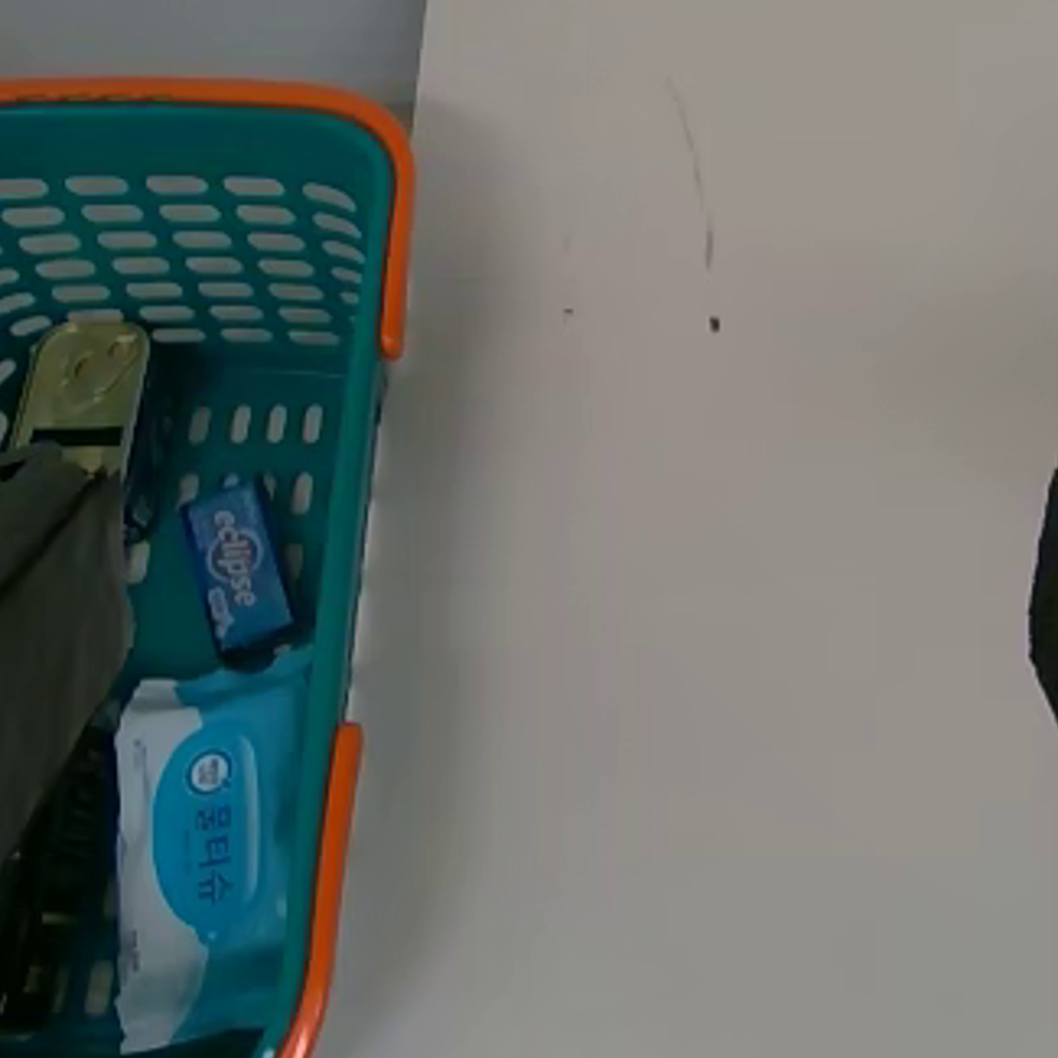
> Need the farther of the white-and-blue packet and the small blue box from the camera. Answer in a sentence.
The small blue box is deeper.
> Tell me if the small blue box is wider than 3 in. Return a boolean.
False
